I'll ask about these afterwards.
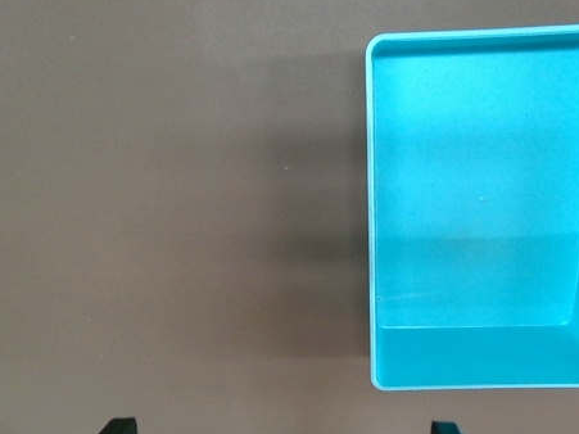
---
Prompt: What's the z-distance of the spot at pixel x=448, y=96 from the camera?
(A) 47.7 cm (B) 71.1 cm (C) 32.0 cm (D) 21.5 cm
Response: A

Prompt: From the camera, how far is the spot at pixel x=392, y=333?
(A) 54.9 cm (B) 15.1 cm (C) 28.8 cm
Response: A

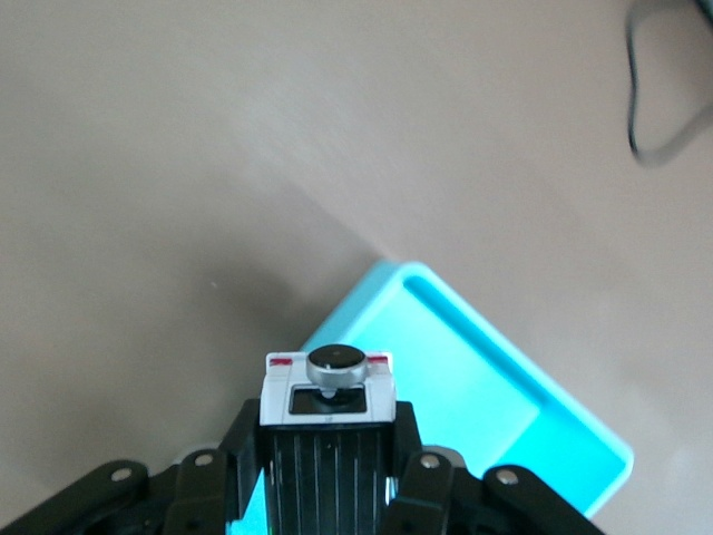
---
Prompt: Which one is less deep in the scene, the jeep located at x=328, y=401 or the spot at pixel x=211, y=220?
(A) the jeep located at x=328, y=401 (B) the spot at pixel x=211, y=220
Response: A

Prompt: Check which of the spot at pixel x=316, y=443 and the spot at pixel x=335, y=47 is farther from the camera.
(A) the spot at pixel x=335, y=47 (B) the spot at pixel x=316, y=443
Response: A

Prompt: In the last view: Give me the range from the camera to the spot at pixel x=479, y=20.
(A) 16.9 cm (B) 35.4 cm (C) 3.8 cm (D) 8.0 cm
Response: B

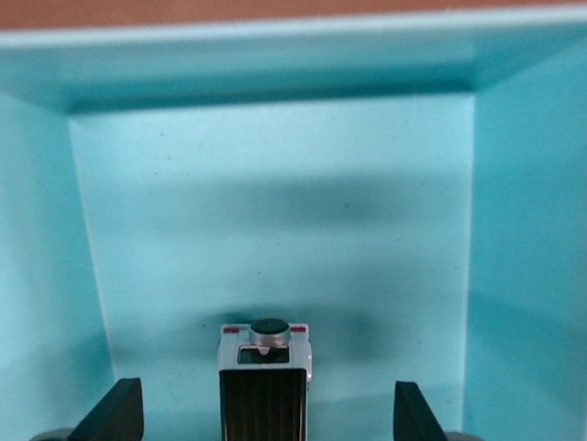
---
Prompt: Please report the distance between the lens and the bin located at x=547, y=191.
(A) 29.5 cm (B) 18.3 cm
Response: B

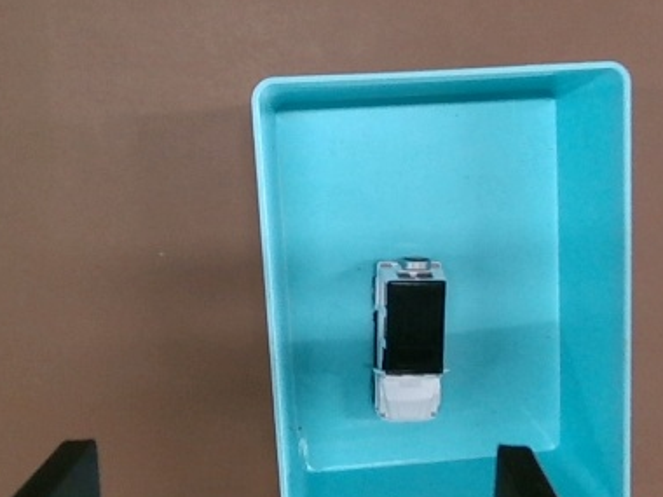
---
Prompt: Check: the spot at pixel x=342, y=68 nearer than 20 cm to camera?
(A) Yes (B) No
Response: B

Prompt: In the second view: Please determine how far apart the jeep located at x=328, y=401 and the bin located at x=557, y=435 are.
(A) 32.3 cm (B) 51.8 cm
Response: A

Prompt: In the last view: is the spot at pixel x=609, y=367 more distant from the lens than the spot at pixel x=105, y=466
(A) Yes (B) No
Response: B

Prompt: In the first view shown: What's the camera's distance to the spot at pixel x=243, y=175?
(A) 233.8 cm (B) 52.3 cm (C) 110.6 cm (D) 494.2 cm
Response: B

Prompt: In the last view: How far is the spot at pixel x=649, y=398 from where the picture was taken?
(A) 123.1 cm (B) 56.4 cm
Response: B

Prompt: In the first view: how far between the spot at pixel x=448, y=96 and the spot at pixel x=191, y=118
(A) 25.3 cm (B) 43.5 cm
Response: A

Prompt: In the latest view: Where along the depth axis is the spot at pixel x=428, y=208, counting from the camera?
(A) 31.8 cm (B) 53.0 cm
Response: B

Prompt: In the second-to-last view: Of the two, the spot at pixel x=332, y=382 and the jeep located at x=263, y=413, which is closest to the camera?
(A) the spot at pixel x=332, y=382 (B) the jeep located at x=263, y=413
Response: B

